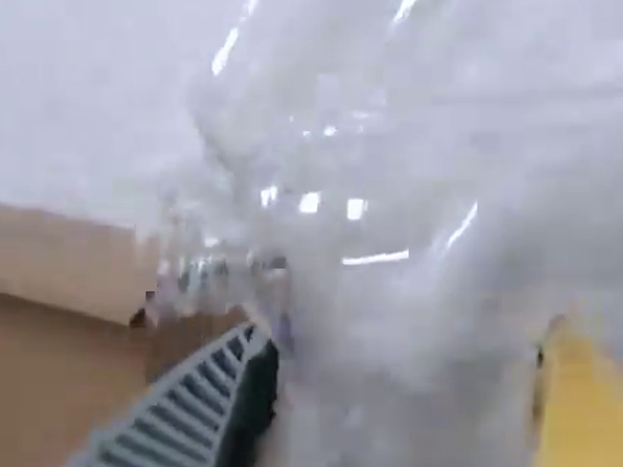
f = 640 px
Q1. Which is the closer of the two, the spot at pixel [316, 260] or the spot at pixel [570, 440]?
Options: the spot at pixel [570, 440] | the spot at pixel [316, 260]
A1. the spot at pixel [570, 440]

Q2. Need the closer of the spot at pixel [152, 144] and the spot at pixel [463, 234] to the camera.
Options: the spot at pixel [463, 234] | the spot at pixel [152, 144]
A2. the spot at pixel [463, 234]

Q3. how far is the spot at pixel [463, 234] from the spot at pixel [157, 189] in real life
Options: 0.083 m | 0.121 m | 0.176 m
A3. 0.083 m

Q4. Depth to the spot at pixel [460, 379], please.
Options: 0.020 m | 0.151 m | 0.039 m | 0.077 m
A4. 0.151 m

